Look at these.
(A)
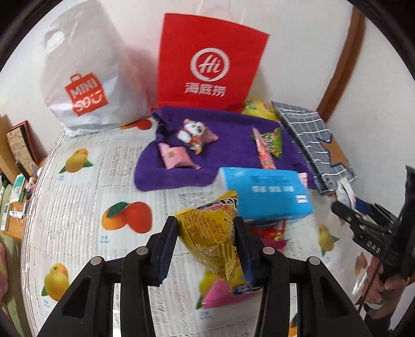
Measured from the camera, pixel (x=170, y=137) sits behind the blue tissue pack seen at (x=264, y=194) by 4.4 inches.
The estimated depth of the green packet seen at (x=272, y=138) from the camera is 13.1 inches.
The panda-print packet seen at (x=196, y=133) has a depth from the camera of 10.7 inches.
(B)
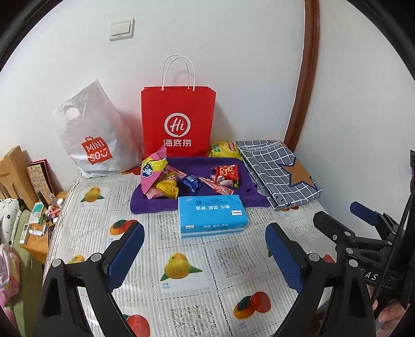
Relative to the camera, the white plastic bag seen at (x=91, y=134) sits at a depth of 14.3 inches.
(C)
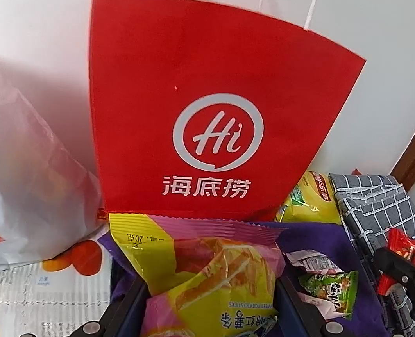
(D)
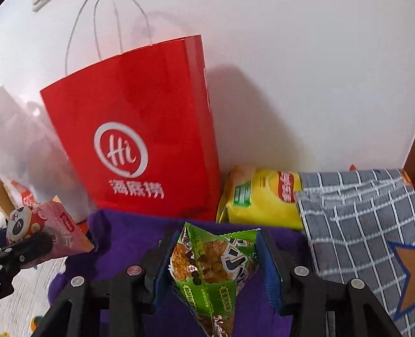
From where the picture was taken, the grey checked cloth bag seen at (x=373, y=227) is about 8.4 inches away.
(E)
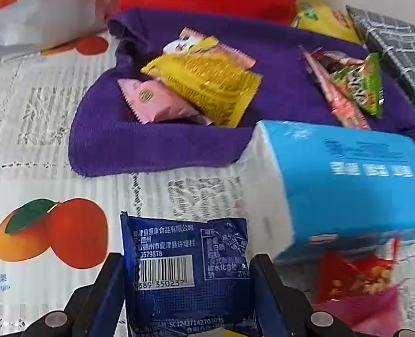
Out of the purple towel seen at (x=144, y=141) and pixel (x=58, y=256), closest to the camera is pixel (x=58, y=256).
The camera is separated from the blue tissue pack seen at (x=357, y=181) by 7.0 inches.
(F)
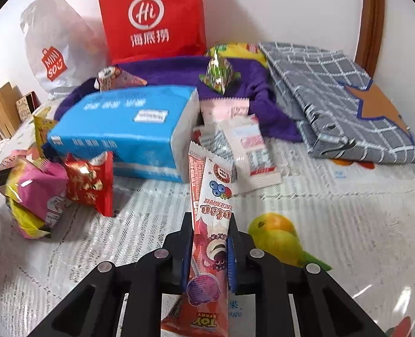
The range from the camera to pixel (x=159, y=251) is 3.0 inches.
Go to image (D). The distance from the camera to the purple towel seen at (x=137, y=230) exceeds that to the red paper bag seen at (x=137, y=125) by 3.9 inches.
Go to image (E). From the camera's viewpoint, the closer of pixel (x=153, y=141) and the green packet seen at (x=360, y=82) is pixel (x=153, y=141).
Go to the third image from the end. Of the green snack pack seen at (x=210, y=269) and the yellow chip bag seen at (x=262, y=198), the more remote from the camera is the yellow chip bag.
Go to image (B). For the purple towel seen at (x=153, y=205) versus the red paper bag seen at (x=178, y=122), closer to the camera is the purple towel.
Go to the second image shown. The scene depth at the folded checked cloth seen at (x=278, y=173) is 22.1 inches.
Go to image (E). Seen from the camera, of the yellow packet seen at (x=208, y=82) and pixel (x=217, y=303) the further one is the yellow packet seen at (x=208, y=82).
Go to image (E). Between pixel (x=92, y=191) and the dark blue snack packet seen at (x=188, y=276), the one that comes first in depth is the dark blue snack packet seen at (x=188, y=276).
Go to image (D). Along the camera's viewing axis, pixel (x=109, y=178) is 10.7 inches out.
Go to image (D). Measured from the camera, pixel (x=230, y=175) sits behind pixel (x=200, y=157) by 4.8 inches.
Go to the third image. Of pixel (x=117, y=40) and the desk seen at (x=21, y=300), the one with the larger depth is the desk seen at (x=21, y=300).
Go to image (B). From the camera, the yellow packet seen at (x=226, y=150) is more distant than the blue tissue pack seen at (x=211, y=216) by 10.7 inches.
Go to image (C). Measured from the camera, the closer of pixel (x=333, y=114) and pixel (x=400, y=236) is pixel (x=400, y=236).
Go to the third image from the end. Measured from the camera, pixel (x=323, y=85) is 10.2 inches away.
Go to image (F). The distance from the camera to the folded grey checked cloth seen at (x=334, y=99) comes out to 9.0 inches.
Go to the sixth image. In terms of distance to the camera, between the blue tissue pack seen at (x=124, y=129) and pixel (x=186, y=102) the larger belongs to pixel (x=186, y=102).
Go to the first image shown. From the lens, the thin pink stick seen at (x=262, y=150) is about 13.1 inches away.
